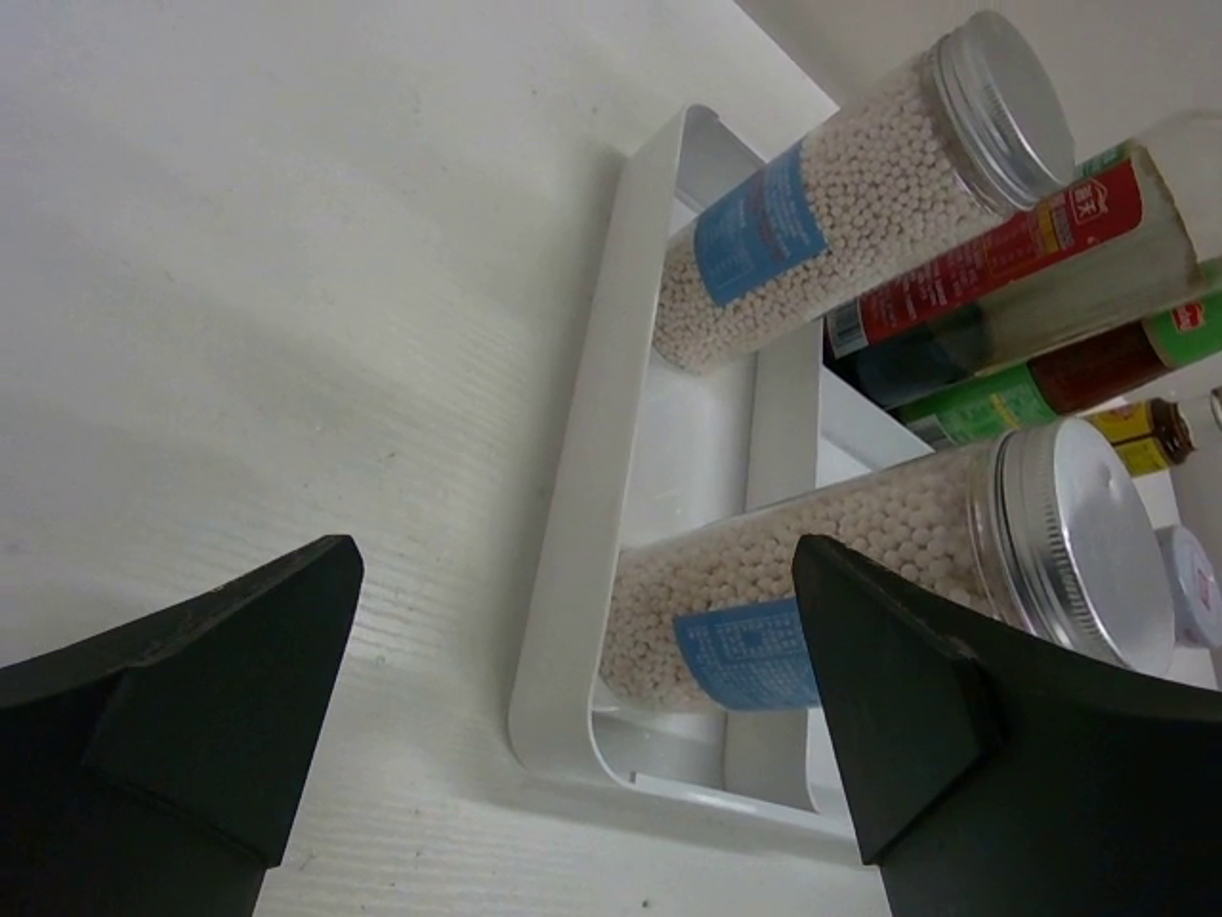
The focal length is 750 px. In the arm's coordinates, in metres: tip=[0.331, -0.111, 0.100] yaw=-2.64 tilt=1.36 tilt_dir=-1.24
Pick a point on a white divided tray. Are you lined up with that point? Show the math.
White divided tray: pixel (673, 449)
Where the gripper would land if it went straight down: (390, 624)
Gap right in the image ≈ 0.109 m
Gap up in the image ≈ 0.085 m
Image right, in the arm's axes = (cos(yaw), sin(yaw)) = (cos(-2.64), sin(-2.64)) = (-0.877, -0.481)
Image up, in the arm's axes = (-sin(yaw), cos(yaw)) = (0.481, -0.877)
Move = gap right × image right + gap up × image up = 0.109 × (-0.877, -0.481) + 0.085 × (0.481, -0.877) = (-0.055, -0.127) m
Target = tip + move = (0.331, -0.111) + (-0.055, -0.127) = (0.276, -0.238) m
Distance to move = √((-0.055)² + (-0.127)²) = 0.138 m
Lined up (within 0.02 m)? 0.138 ≥ 0.02, so no
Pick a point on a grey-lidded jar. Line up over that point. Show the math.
Grey-lidded jar: pixel (957, 144)
Where the gripper would land if it went straight down: (390, 624)
Gap right in the image ≈ 0.091 m
Gap up in the image ≈ 0.124 m
Image right, in the arm's axes = (cos(yaw), sin(yaw)) = (cos(-2.64), sin(-2.64)) = (-0.877, -0.481)
Image up, in the arm's axes = (-sin(yaw), cos(yaw)) = (0.481, -0.877)
Move = gap right × image right + gap up × image up = 0.091 × (-0.877, -0.481) + 0.124 × (0.481, -0.877) = (-0.020, -0.153) m
Target = tip + move = (0.331, -0.111) + (-0.020, -0.153) = (0.311, -0.264) m
Distance to move = √((-0.020)² + (-0.153)²) = 0.154 m
Lined up before moving (within 0.02 m)? 0.154 ≥ 0.02, so no
